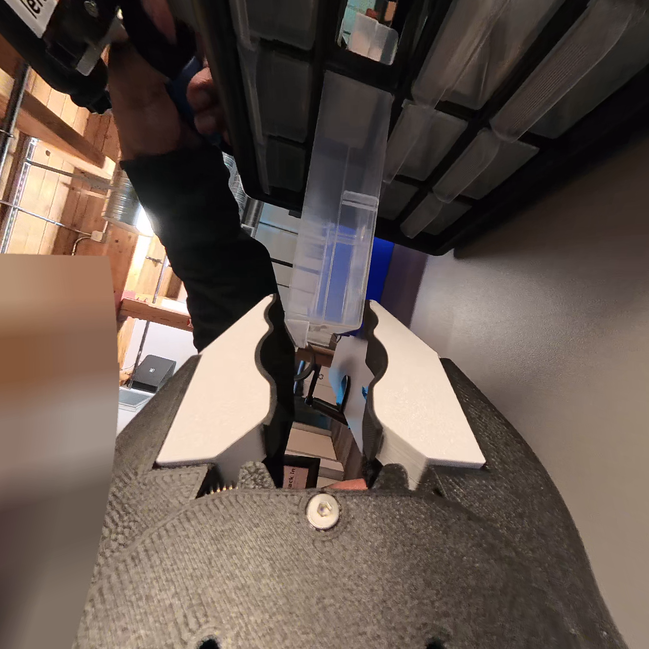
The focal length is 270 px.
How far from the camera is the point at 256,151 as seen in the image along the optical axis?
20.9 centimetres

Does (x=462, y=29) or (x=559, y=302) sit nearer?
(x=462, y=29)

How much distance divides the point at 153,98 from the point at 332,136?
15.2cm

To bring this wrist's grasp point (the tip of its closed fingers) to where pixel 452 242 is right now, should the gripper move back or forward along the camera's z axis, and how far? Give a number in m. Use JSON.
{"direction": "forward", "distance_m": 0.094}

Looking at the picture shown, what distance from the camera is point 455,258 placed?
0.877 feet

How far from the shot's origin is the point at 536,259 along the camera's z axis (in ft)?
0.558

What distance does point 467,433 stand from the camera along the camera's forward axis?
6.9 cm

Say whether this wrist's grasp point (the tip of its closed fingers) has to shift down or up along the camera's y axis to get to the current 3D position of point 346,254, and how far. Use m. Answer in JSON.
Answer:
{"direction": "up", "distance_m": 0.021}

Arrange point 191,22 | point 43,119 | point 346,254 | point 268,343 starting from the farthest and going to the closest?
point 43,119
point 191,22
point 346,254
point 268,343

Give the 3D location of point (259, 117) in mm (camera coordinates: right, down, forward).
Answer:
(-43, -138, 181)

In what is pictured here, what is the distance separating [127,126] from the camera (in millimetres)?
212

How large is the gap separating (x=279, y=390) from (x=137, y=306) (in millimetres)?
3268

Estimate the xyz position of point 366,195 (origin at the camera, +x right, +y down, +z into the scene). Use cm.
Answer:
(2.2, -6.9, 14.5)

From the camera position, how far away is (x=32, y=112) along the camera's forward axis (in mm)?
1819

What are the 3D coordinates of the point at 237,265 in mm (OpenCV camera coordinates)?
(-96, -65, 300)

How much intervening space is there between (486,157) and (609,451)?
0.158 m

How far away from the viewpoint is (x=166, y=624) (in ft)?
0.126

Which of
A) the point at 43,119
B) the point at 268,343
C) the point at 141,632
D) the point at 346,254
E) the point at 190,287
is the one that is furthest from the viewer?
the point at 43,119

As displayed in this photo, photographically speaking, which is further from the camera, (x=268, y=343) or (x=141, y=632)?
(x=268, y=343)

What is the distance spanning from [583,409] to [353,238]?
131mm

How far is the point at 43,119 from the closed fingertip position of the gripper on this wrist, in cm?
298.4

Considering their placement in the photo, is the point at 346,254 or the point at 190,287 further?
the point at 190,287

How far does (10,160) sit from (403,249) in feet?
10.649

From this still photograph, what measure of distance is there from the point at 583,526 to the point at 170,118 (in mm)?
346

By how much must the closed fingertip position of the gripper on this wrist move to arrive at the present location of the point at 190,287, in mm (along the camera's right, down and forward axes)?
(-149, -27, 152)

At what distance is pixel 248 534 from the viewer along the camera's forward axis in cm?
4.7

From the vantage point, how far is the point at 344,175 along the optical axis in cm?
14.5
